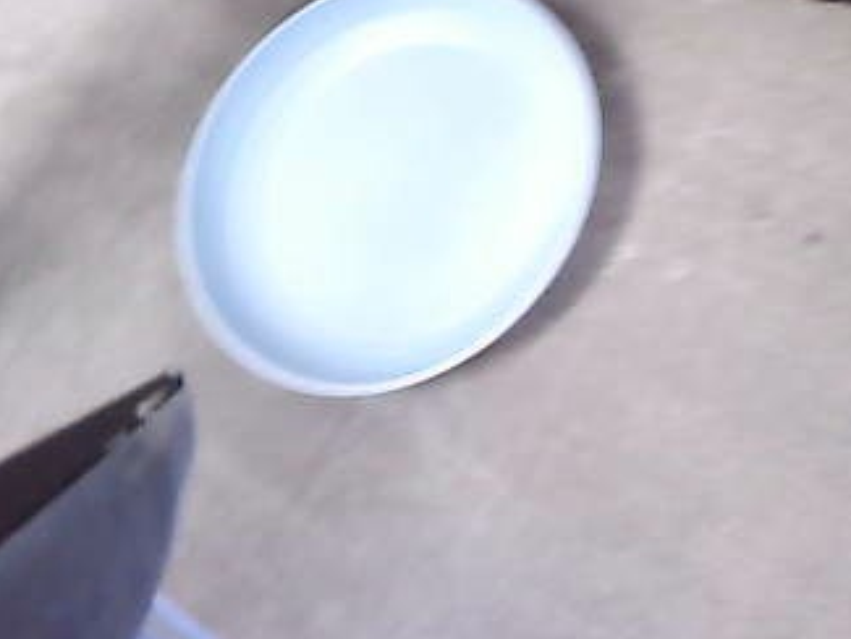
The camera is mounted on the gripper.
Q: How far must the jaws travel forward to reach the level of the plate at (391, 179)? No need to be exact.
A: 15 in.
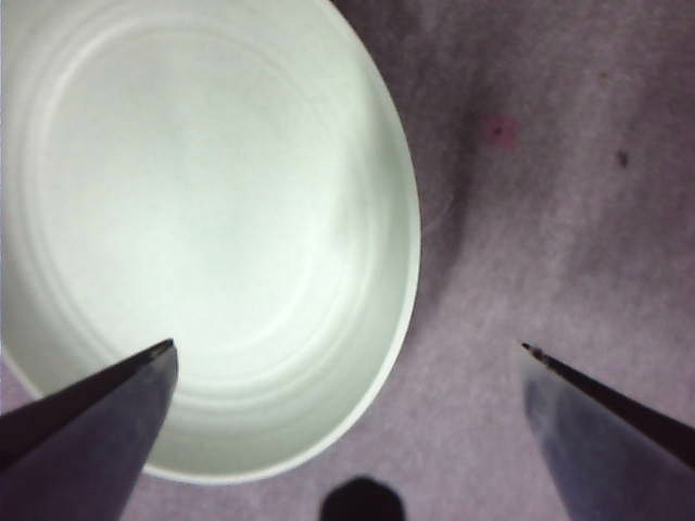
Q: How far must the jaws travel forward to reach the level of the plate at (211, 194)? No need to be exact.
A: 3 in.
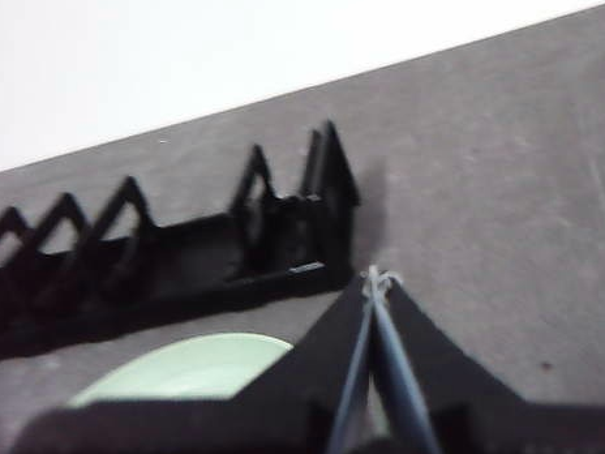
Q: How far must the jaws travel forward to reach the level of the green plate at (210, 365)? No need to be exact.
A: 7 in.
